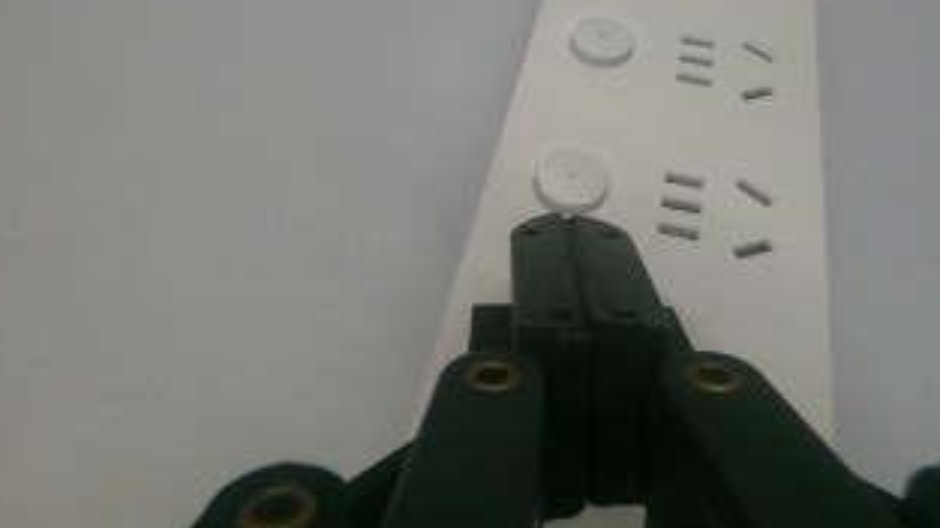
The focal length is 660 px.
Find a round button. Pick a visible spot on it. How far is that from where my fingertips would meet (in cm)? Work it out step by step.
Where the fingertips would meet: at (546, 268), depth ≈ 11.2 cm
Round button: at (575, 178), depth ≈ 13.4 cm
Forward = object depth − fingertip depth = 13.4 − 11.2 = 2.2 cm
Right of the fingertips ≈ 0.8 cm
Down from the fingertips ≈ -1.7 cm
Total distance = √(forward² + right² + down²) = √(2.2² + 0.8² + (-1.7)²) = 2.9 cm
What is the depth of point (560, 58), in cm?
15.9
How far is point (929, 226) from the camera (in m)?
0.17
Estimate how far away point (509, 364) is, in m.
0.07
